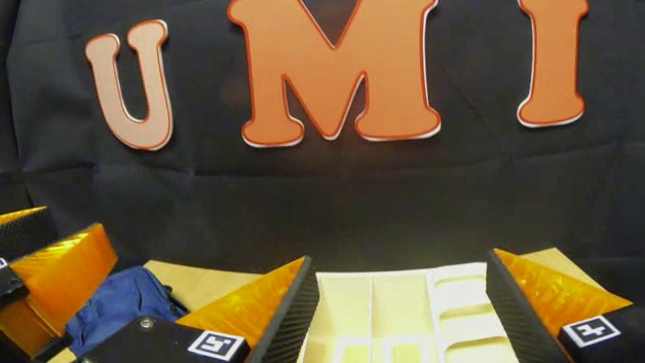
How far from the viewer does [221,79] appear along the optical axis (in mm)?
614

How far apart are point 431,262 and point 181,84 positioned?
2.363 feet

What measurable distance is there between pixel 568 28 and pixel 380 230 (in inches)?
24.92

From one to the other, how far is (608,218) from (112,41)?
1342 millimetres

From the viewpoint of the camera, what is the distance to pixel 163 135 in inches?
27.11

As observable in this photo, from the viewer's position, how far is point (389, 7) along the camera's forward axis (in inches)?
19.44

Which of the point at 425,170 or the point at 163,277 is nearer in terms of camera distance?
the point at 425,170

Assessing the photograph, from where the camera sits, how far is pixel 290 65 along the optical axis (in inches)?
22.27

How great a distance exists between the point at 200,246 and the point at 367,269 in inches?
16.62

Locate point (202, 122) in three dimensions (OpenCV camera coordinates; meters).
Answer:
(-0.257, -0.127, 0.663)

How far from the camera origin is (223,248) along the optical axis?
2.710ft

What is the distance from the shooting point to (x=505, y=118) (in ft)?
1.851

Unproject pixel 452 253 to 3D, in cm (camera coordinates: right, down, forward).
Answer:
(29.4, 20.3, 72.9)

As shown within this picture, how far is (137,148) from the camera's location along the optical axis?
0.720 meters

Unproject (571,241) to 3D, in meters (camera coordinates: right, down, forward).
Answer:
(0.619, 0.213, 0.676)

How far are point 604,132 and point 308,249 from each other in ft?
2.466

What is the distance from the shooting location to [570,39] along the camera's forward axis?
0.464 meters

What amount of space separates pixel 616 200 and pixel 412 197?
55.5cm

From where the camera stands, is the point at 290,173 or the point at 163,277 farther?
the point at 163,277

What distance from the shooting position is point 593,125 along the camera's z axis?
540 mm
